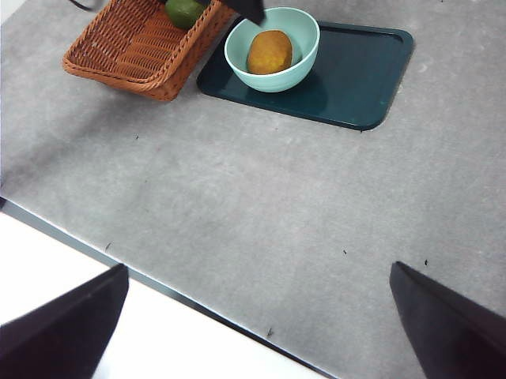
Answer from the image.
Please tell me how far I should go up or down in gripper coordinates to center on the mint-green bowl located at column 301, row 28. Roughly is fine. up by 10 centimeters
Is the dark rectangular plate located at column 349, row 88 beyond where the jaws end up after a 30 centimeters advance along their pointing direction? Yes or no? yes
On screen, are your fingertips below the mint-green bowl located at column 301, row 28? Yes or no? yes
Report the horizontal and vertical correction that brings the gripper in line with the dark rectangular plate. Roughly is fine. right by 11 centimeters; up by 3 centimeters
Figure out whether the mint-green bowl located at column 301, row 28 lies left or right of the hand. right
